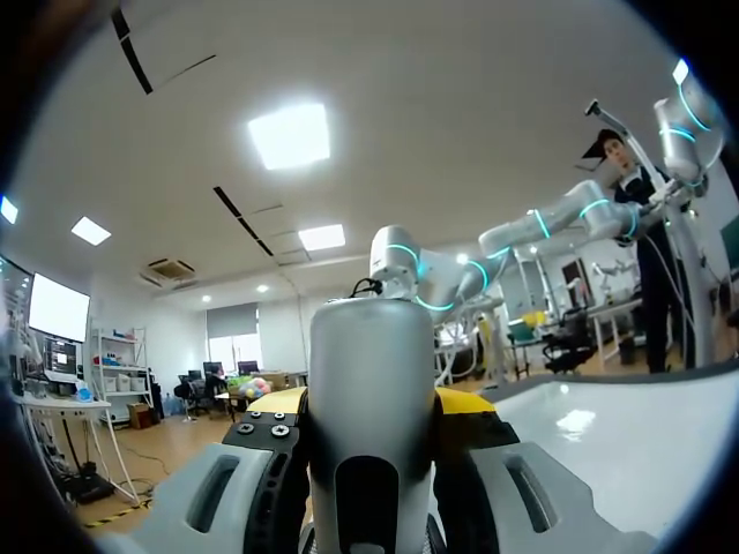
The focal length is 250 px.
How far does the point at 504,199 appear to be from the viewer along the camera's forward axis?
10.088 ft

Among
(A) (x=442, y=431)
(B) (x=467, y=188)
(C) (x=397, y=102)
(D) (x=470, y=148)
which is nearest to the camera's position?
(A) (x=442, y=431)

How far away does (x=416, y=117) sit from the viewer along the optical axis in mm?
1663

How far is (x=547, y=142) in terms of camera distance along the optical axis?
74.45 inches

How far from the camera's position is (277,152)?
166.6cm

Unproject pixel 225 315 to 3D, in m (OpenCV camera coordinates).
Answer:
(-3.274, 0.658, 4.614)

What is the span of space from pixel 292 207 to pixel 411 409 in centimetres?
282.4

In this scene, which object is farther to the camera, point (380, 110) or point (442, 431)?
point (380, 110)

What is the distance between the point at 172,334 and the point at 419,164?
18.061 feet

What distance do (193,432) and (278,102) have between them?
4064mm

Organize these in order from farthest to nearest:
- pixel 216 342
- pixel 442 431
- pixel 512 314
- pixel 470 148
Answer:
pixel 512 314 > pixel 216 342 > pixel 470 148 > pixel 442 431

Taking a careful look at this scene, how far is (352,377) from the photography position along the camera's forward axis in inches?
3.07

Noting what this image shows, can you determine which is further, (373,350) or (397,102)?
(397,102)

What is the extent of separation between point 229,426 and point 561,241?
7378 mm

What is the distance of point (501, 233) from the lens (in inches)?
28.02

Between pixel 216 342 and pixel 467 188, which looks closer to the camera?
pixel 467 188

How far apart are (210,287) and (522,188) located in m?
5.45

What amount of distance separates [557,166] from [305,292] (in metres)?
5.03

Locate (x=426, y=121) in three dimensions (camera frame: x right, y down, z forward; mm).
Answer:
(439, -1404, 1718)

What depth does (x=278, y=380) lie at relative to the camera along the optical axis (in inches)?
90.70

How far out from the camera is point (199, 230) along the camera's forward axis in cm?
236.2

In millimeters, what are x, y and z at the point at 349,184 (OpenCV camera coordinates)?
(-274, -1070, 2409)

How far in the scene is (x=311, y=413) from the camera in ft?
0.27
